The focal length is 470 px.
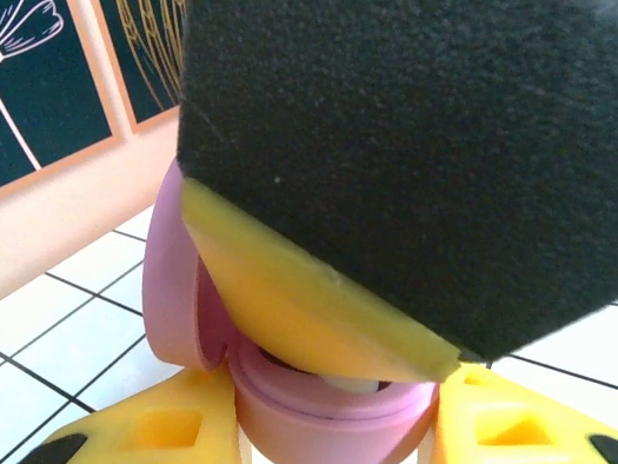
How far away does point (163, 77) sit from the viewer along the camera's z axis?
67.9cm

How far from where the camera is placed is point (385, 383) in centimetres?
7.3

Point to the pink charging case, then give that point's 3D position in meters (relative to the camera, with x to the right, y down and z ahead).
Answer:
(326, 418), at (0.003, 0.028, 0.070)

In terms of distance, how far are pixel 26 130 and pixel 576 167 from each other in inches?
24.06

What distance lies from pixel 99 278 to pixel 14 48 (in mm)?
267

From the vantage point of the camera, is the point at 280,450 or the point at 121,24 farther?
the point at 121,24

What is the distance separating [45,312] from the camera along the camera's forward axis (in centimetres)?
50.3

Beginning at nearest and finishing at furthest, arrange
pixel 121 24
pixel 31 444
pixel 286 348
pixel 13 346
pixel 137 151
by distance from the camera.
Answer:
pixel 286 348 → pixel 31 444 → pixel 13 346 → pixel 121 24 → pixel 137 151

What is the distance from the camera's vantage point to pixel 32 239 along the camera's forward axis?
56.0cm

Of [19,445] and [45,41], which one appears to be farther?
[45,41]

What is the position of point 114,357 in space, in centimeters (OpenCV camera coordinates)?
(-17.9, 11.5, 43.7)

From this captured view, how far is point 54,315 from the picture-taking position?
0.497 m

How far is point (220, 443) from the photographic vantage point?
0.062 m

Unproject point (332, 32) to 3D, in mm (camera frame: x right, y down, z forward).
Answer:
(2, -16, 37)

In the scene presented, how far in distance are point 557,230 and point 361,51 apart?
0.022 m

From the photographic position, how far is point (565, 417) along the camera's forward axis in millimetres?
66

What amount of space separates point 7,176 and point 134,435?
22.08 inches

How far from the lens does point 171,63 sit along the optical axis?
686mm
